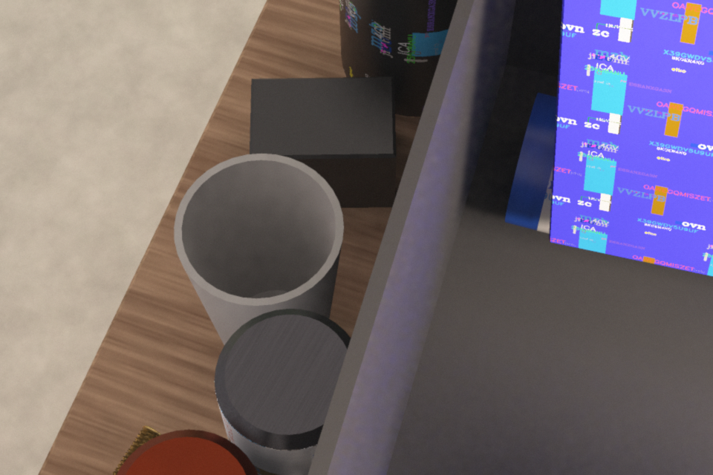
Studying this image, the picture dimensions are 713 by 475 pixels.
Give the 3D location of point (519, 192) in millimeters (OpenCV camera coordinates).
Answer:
(71, -20, 638)

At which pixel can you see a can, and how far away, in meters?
(279, 387), 0.510 meters

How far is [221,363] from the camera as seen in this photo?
0.516m

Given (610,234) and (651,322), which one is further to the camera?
(651,322)

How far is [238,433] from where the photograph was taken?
20.04 inches

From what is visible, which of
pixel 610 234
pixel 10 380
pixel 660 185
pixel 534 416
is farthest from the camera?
pixel 10 380

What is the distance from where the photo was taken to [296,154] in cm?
64.6

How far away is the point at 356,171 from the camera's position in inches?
25.88

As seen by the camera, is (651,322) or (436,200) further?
(651,322)

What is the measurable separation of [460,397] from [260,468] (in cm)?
13.9

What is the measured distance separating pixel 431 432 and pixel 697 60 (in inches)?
8.96

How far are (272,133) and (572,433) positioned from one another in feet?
0.613

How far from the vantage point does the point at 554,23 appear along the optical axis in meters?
0.680

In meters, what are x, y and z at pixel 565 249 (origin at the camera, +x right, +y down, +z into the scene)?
(0.097, 0.006, 0.677)

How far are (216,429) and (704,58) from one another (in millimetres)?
280

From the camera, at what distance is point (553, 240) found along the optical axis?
0.605 meters

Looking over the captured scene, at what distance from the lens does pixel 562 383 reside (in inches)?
25.52

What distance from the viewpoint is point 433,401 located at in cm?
64.5
